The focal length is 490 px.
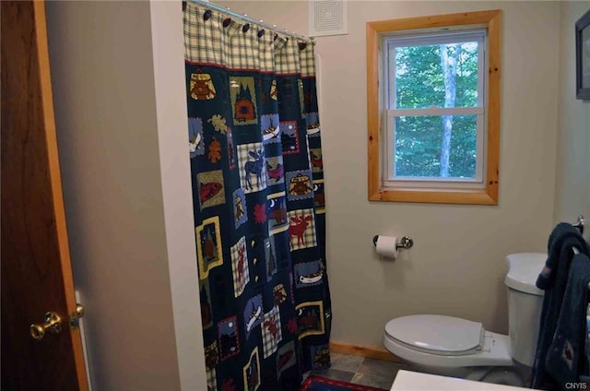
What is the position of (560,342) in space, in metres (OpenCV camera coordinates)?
(0.78, 0.43, 1.43)

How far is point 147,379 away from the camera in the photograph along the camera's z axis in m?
1.44

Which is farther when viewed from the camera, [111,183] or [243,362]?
[243,362]

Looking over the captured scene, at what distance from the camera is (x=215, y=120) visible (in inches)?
72.3

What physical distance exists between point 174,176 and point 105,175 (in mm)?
205

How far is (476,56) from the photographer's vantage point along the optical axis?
253 centimetres

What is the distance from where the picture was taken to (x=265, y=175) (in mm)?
2213

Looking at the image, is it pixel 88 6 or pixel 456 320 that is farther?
pixel 456 320

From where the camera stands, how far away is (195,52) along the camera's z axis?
1.77 m

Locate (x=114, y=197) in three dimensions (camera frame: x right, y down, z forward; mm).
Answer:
(-504, 6, 1362)

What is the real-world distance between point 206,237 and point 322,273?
1.03 m

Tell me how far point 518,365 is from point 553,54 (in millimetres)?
1422

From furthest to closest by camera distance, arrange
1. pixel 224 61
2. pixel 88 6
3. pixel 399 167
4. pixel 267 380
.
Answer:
pixel 399 167 → pixel 267 380 → pixel 224 61 → pixel 88 6

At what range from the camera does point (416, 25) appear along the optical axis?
249 cm

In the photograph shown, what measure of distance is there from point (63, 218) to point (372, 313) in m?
1.96

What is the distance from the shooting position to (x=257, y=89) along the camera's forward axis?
2139mm

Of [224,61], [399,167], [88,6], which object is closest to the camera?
[88,6]

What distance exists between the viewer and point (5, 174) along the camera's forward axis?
53.6 inches

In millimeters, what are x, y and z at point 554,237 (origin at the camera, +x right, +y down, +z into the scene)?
(872, 141, 1636)

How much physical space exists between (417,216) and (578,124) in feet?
3.14

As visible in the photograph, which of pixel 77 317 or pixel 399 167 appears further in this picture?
pixel 399 167

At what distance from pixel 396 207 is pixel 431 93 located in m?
0.64

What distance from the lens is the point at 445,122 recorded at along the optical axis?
8.64 feet
